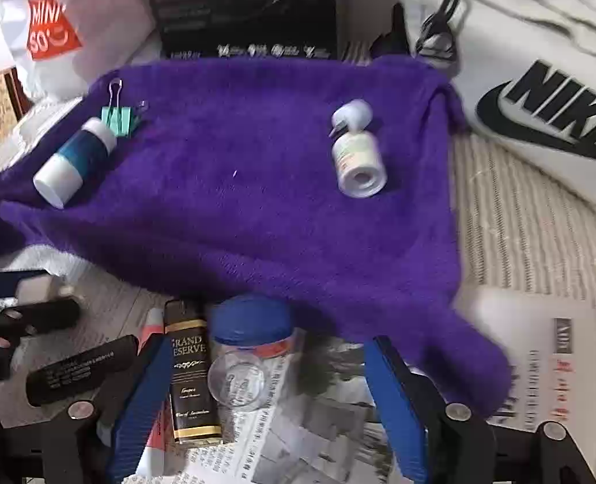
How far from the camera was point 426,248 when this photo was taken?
164 mm

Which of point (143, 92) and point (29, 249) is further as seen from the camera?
point (143, 92)

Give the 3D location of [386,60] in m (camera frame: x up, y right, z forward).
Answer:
(0.157, 0.079, 0.273)

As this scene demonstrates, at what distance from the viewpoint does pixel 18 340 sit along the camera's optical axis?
12.9 cm

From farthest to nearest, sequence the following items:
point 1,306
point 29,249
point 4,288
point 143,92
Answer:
point 143,92, point 29,249, point 1,306, point 4,288

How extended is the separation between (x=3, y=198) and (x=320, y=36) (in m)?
0.330

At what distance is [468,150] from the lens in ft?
0.836

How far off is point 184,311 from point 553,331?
20.2cm

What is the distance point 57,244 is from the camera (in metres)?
0.211

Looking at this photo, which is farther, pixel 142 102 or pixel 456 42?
pixel 142 102

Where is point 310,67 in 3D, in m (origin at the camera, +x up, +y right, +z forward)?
(0.148, 0.013, 0.276)

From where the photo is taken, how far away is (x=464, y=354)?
0.429 ft

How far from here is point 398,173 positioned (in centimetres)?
23.1

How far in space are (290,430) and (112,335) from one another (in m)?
0.113

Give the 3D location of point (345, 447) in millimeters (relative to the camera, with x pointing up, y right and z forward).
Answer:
(-92, 23, 140)

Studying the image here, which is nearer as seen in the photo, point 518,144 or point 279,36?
point 518,144

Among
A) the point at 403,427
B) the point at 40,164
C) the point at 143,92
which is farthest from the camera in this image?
the point at 143,92

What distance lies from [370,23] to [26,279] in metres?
0.440

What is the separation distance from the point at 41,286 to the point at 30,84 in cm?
37.4

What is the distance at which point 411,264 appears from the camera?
6.55 inches

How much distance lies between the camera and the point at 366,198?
0.720ft

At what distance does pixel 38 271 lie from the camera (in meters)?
0.187

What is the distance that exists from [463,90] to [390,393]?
23.7 centimetres
